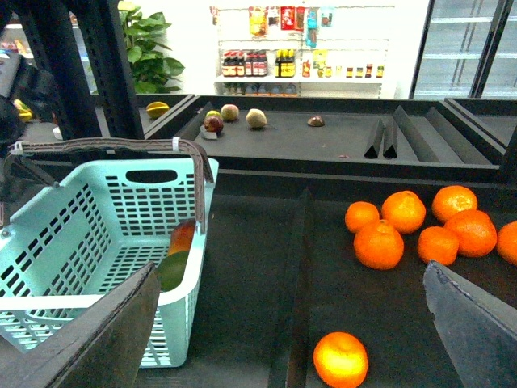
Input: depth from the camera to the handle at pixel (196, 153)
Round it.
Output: 19 in
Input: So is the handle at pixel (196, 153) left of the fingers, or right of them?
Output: left
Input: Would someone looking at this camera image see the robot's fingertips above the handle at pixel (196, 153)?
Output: no
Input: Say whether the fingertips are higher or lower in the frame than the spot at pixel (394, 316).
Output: higher
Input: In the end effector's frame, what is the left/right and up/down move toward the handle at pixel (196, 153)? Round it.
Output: left 4 in and down 4 in
